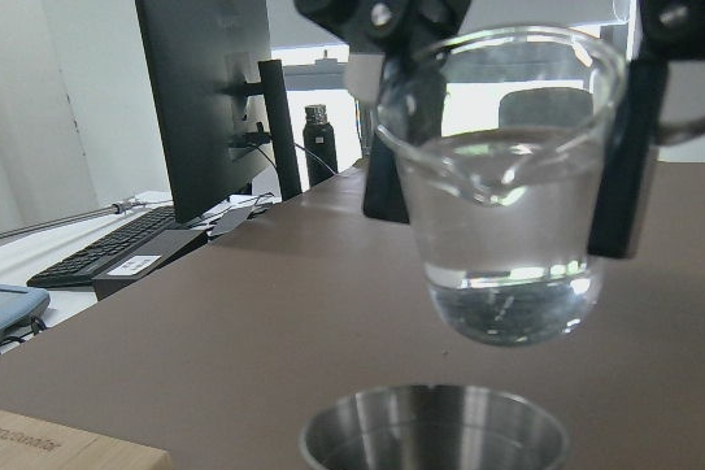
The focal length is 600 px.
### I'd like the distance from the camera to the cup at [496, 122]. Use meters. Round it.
Approximately 0.13 meters.

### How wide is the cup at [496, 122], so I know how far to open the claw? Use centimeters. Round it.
About 4 centimeters.

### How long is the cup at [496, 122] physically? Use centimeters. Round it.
It comes to about 7 centimeters.

